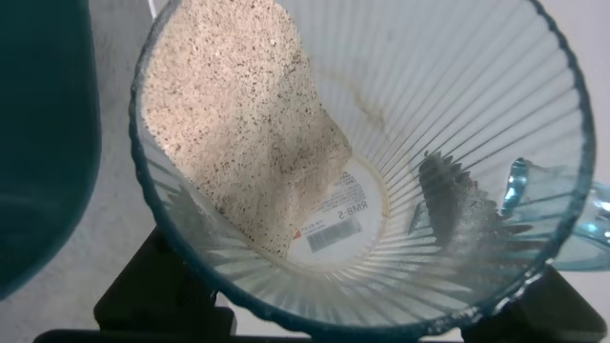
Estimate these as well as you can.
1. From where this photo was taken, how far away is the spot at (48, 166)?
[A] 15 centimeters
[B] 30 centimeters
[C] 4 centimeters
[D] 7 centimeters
A
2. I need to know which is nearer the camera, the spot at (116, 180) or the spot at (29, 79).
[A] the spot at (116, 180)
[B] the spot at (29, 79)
B
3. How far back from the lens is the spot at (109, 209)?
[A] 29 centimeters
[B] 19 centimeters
A
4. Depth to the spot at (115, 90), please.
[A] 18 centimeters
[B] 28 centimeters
B
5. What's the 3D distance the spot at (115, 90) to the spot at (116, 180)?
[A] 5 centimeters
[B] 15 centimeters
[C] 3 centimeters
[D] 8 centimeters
D
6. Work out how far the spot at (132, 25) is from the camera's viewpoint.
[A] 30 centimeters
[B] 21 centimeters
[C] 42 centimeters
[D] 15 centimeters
A
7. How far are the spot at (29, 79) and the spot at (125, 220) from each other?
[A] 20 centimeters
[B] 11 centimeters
A
